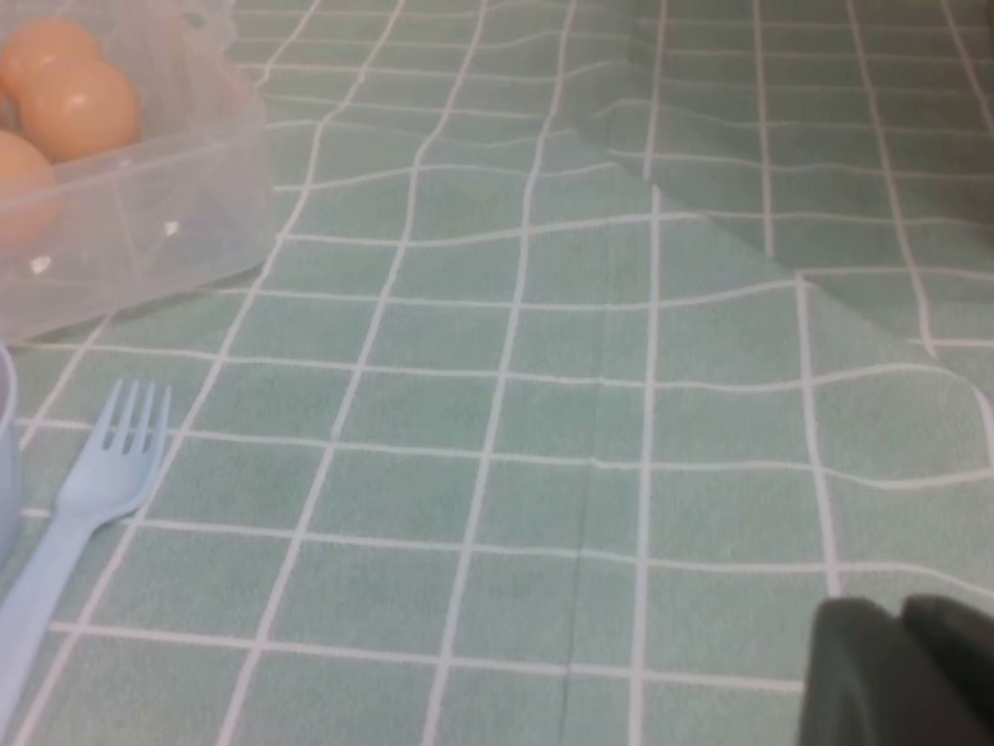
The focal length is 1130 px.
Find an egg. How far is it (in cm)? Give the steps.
Location: (81, 113)
Edge pixels: (21, 119), (135, 96)
Size in pixels = sqrt((135 - 21)^2 + (119 - 96)^2) = 116 px
Real size ≈ 4.7 cm
Depth = focal length * real size / size in pixels = 1130 * 4.7 / 116 = 45.8 cm
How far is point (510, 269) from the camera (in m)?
0.413
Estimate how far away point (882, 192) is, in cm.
44.7
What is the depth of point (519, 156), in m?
0.470
